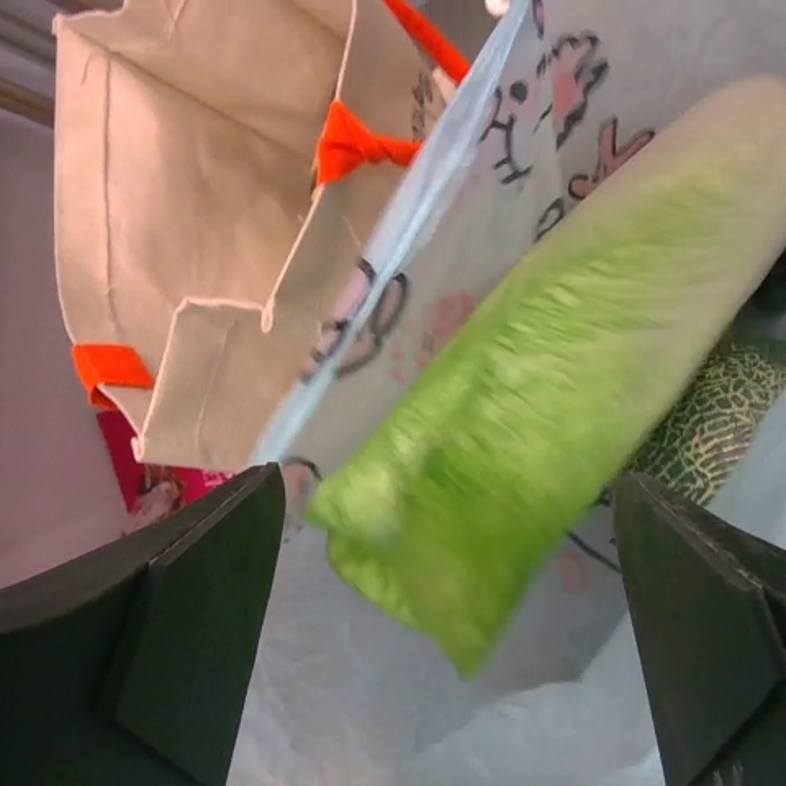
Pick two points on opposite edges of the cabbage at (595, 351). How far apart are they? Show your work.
True size ≈ 7.3 cm
Opposite edges: (500, 282), (670, 406)
Size in the image = √((670 - 500)² + (406 - 282)²) = 210 px
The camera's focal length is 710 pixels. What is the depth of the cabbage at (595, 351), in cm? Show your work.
Distance from the camera = focal length · true size / size in the image = 710 · 7.3 / 210 = 24.7 cm
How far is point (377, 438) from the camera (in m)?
0.238
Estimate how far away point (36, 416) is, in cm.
63.1
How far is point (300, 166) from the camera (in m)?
0.564
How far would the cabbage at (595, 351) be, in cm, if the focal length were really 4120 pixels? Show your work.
Distance from the camera = focal length · true size / size in the image = 4120 · 7.3 / 210 = 143.2 cm
